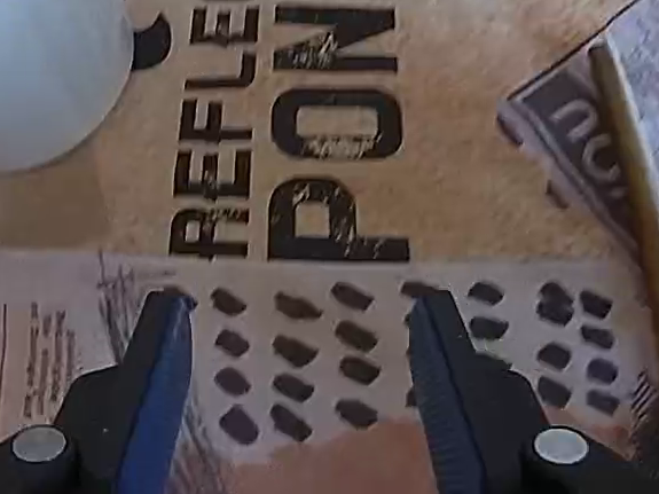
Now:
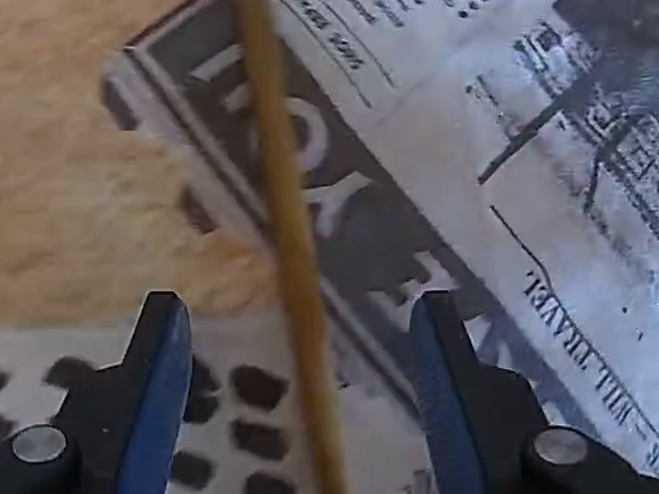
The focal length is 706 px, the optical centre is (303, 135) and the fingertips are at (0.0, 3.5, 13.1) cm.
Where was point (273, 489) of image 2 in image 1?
[605, 370]
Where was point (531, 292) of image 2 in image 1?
out of view
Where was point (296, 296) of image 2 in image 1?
[616, 250]
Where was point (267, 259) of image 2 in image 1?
[598, 227]
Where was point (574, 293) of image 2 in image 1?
out of view
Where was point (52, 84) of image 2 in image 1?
[464, 116]
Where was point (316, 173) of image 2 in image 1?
[619, 180]
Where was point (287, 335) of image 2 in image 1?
[611, 273]
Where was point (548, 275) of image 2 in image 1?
out of view
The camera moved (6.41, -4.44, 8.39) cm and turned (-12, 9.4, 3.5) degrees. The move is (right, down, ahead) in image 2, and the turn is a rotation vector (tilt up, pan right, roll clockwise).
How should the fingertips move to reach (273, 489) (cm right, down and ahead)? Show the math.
In image 1: (605, 370)
Lens distortion: significant, but it mostly cancels in the depth
With the camera's turn undone = (605, 370) rotated by (12, -9.4, -3.5) degrees = (474, 193)
Parallax in y = 193 - 489 = -296 px
Pixels from centre = 193 - 135 = 58 px
Depth = (focal length × move down - pixels from centre × move ahead) / parallax = (706 × (-4.44) - 58 × 8.39) / (-296) = (-3134.64 - 486.62) / (-296) = -3621.26 / (-296) = 12.2 cm
Right of the camera ≈ -0.6 cm
Down from the camera ≈ 6.7 cm
Offset = (right, down, depth) - fingertips = (-0.6, 6.7, 12.2) - (0.0, 3.5, 13.1) = (-0.6, 3.2, -0.9) cm
Between the fingers? no
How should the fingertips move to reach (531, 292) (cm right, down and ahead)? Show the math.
In image 1: out of view, so can't triangulate
Estimated depth ≈ 13.8 cm
Right of the camera ≈ 4.7 cm
Down from the camera ≈ 3.3 cm
Offset = (right, down, depth) - fingertips = (4.7, 3.3, 13.8) - (0.0, 3.5, 13.1) = (4.7, -0.2, 0.7) cm
Between the fingers? maybe
